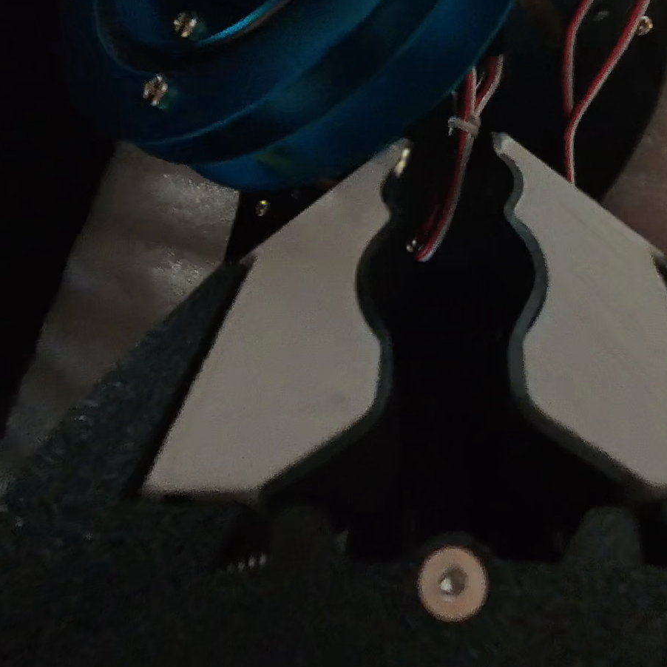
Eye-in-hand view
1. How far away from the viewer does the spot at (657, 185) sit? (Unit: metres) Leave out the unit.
0.126
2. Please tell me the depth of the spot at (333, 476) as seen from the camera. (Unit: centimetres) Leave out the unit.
7.5
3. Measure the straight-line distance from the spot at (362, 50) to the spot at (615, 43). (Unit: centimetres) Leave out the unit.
7.5
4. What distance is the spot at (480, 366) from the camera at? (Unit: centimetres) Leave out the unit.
14.8
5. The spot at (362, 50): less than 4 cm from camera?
no
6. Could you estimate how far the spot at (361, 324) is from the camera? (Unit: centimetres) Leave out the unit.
8.6
